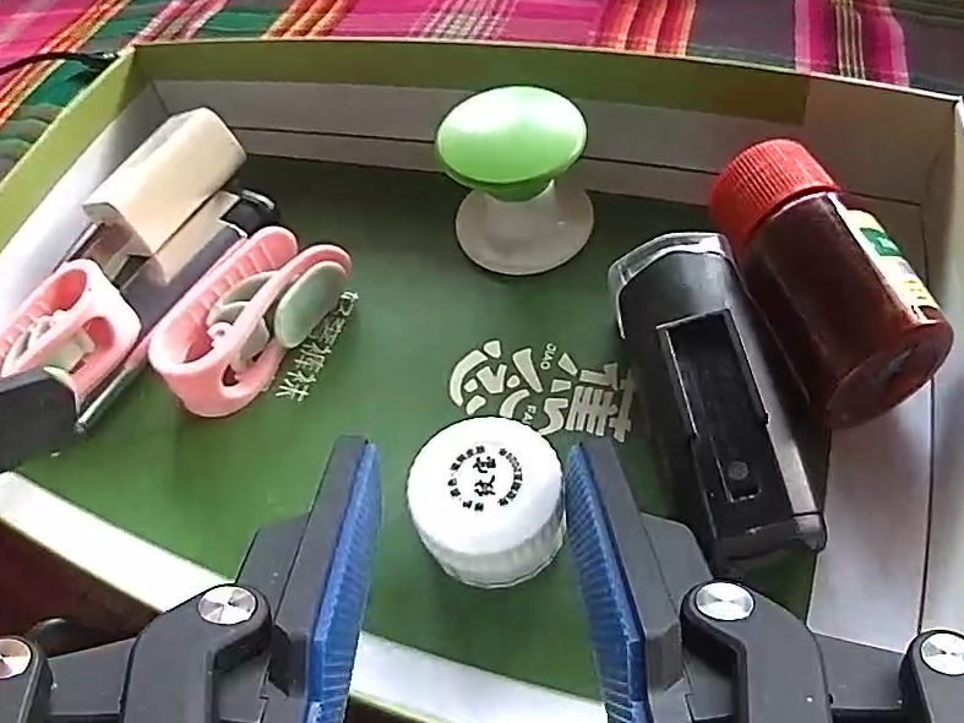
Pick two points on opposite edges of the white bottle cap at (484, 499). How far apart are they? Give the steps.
Real size ≈ 3.1 cm
Edge pixels: (483, 418), (487, 590)
Size in the image = √((487 - 483)² + (590 - 418)²) = 172 px
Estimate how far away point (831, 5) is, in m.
0.240
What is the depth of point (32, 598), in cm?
14.1
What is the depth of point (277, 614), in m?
0.076
